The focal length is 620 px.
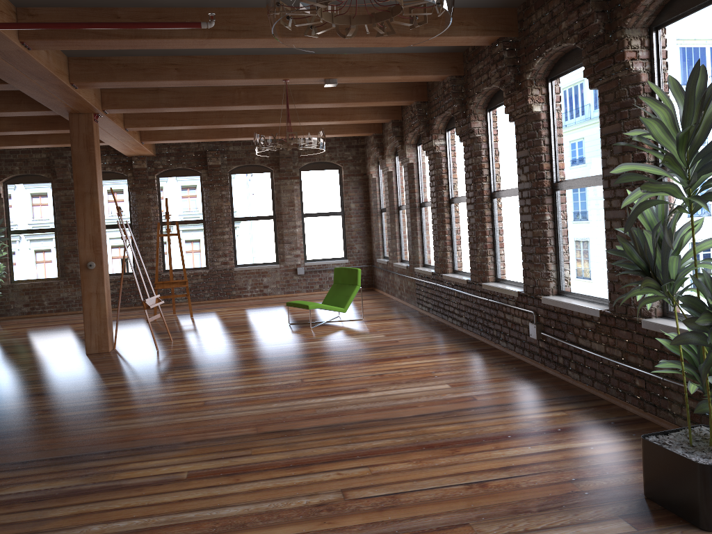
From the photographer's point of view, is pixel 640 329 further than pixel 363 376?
No

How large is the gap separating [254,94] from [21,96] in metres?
2.89

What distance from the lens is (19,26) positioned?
4404 millimetres

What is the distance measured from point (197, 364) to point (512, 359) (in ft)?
11.2

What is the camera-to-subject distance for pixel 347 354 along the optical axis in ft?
22.7

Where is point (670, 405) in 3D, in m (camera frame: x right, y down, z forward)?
(2.06, 1.09, 4.03)

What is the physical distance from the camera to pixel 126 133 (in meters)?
9.62

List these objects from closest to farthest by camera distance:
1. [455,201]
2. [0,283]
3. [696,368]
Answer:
[696,368], [455,201], [0,283]

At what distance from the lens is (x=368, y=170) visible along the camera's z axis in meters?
13.1

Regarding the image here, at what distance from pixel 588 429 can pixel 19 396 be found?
202 inches

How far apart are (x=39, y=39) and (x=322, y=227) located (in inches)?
343

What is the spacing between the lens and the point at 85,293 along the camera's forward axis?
7.89m

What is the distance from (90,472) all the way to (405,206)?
25.7 ft

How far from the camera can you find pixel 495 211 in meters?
7.09

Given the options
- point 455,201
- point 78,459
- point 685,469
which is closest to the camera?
point 685,469

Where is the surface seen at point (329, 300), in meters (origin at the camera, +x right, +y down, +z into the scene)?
(-0.40, 0.95, 9.54)

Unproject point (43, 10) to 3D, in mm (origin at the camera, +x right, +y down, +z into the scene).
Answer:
(-2554, -1867, 5033)

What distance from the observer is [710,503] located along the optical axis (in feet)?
9.00

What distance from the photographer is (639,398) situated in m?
4.37

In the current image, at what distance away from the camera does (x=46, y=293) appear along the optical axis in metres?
12.3

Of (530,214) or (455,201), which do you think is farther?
(455,201)

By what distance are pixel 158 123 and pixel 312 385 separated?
217 inches
